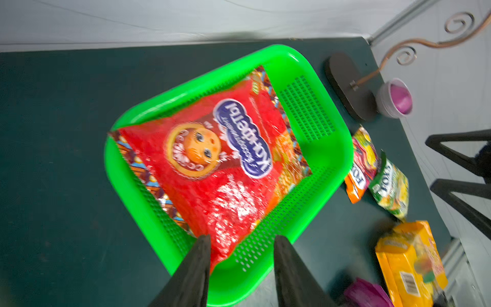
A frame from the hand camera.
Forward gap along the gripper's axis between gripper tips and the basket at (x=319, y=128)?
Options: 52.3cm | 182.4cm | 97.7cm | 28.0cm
28.0cm

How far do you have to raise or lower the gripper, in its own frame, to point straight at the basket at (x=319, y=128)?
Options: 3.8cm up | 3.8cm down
3.8cm down

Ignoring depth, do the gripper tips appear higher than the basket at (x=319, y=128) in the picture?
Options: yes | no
no

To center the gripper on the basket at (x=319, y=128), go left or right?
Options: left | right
right

